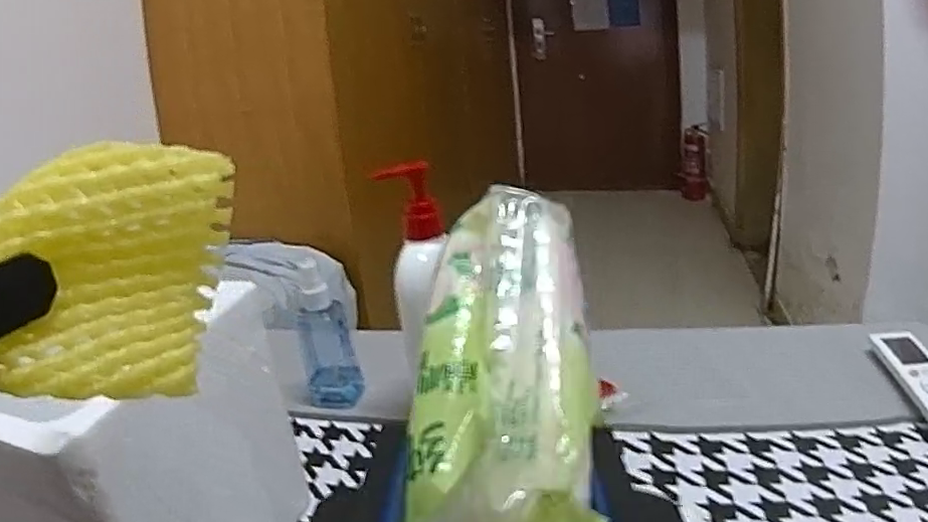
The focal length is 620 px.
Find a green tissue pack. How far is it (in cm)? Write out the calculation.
Location: (504, 394)
Opposite edges: (410, 418), (593, 428)
Size in pixels = sqrt((593 - 410)**2 + (428 - 418)**2) = 183 px
True size ~ 3.3 cm
Depth = focal length * true size / size in pixels = 620 * 3.3 / 183 = 11.2 cm
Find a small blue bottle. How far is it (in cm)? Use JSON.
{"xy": [323, 344], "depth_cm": 49.3}
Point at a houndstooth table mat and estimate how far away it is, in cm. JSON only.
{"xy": [745, 505], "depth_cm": 35.4}
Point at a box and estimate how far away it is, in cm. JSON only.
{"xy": [112, 485], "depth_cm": 21.4}
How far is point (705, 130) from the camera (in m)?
3.613
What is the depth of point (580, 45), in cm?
363.8
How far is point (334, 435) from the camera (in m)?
0.469
